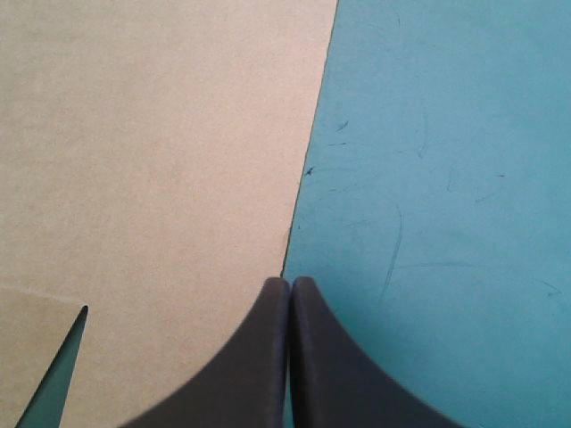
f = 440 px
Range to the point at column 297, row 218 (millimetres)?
About 241mm from the camera.
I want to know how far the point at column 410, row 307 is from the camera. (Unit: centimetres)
22.7cm or so.
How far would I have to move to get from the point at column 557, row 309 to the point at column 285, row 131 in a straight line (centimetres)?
About 16.7cm, straight-line.
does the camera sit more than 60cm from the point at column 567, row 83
No.
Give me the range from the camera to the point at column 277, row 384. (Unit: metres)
Approximately 0.071m.
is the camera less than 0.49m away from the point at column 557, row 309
Yes.
